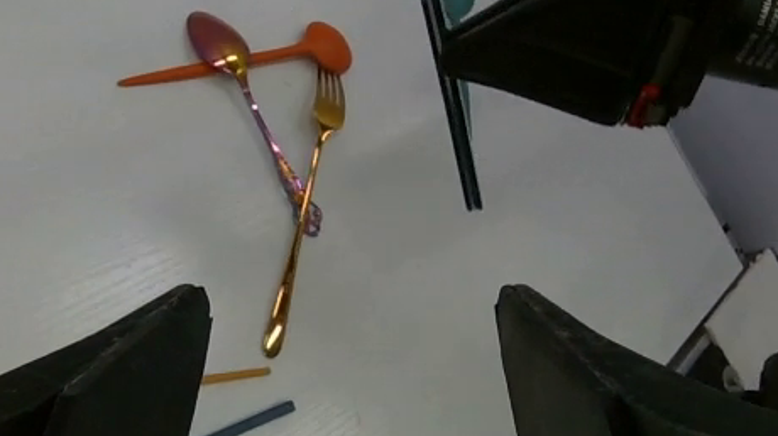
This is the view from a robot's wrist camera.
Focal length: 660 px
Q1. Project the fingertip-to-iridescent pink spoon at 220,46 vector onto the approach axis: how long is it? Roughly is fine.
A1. 27 cm.

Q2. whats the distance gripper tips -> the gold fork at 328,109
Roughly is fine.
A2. 31 cm.

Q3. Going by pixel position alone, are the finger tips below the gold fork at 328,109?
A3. Yes.

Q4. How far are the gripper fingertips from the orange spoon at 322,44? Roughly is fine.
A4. 35 cm.

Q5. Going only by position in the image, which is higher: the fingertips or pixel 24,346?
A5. The fingertips.

